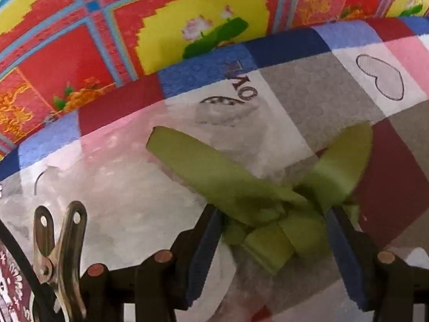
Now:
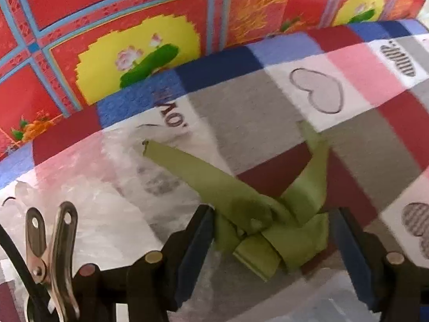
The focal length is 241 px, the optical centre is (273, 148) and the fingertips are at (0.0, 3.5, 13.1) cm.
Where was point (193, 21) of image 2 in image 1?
out of view
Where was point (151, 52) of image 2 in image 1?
[221, 24]
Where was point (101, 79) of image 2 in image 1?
[163, 48]
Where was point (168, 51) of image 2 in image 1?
[237, 25]
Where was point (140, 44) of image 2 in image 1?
[210, 14]
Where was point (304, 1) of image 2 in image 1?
out of view
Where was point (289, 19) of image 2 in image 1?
[350, 7]
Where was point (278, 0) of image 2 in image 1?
out of view
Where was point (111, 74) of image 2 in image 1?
[175, 43]
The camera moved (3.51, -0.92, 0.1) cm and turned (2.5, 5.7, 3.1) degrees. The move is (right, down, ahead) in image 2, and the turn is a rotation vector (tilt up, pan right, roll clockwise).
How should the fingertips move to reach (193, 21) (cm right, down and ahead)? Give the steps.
Match in image 1: out of view, so can't triangulate
Depth ≈ 16.4 cm
Right of the camera ≈ -6.3 cm
Down from the camera ≈ -10.0 cm
Offset = (right, down, depth) - fingertips = (-6.3, -10.0, 16.4) - (0.0, 3.5, 13.1) = (-6.3, -13.5, 3.3) cm
Is that point where the fingertips would close? no
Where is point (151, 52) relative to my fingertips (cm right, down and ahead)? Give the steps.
Match in image 1: (221, 24)
Lens distortion: too large to triangulate
Depth ≈ 16.4 cm
Right of the camera ≈ -9.7 cm
Down from the camera ≈ -7.6 cm
Offset = (right, down, depth) - fingertips = (-9.7, -7.6, 16.4) - (0.0, 3.5, 13.1) = (-9.7, -11.1, 3.3) cm
Is that point where the fingertips would close? no
